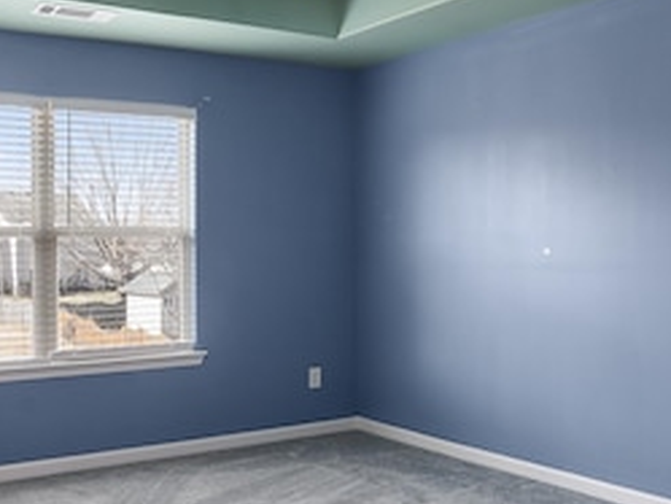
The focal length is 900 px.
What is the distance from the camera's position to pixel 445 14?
460cm

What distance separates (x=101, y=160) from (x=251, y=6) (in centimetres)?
119

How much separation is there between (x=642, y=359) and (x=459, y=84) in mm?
1827

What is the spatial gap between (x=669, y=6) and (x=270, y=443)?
3.21 meters

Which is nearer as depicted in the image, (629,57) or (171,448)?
(629,57)

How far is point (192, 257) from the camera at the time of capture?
208 inches

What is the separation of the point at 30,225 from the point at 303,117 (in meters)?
1.87

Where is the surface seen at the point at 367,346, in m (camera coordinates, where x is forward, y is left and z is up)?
(5.87, -0.19, -0.60)

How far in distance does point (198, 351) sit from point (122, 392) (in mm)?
520

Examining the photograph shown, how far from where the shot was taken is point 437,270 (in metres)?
5.35

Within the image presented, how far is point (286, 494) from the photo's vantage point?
4.42 metres

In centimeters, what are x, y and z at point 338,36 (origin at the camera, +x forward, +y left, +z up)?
(504, 0, 120)

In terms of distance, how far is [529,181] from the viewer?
4820 millimetres

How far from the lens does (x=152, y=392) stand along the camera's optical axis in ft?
16.7

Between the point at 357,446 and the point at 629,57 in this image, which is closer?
the point at 629,57

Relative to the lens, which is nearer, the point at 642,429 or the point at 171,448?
the point at 642,429

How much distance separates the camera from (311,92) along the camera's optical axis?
5717 mm

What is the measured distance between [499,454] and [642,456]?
2.86ft

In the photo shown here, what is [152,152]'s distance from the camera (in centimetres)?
514

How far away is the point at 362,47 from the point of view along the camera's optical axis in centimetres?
527

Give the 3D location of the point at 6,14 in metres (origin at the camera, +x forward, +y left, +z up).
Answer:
(4.26, 1.60, 1.16)
